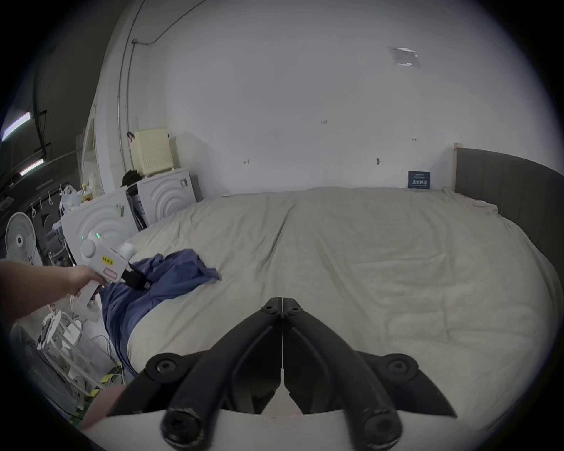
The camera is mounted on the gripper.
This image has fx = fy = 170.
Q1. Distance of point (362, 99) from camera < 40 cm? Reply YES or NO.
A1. NO

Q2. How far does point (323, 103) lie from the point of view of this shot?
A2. The camera sees point (323, 103) at a depth of 89.6 cm.

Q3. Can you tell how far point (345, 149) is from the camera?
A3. The depth of point (345, 149) is 98.3 cm.

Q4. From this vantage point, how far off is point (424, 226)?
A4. Seen from the camera, point (424, 226) lies at a depth of 42.3 cm.

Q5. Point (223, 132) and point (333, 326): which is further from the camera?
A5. For point (223, 132) versus point (333, 326), the deeper object is point (223, 132).

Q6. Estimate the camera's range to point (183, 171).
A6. Seen from the camera, point (183, 171) lies at a depth of 131.9 cm.

